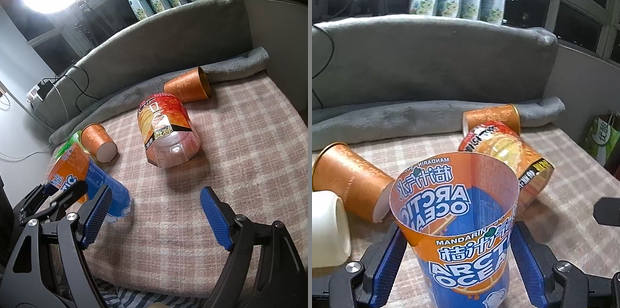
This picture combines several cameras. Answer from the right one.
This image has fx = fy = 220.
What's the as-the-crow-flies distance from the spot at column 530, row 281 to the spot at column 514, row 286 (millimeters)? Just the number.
124
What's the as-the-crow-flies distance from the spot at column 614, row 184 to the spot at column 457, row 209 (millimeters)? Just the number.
330
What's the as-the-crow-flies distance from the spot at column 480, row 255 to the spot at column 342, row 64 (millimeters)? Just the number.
337
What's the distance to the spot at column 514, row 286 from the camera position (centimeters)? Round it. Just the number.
17
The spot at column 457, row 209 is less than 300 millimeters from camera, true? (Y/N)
Y
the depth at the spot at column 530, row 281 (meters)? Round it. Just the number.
0.08
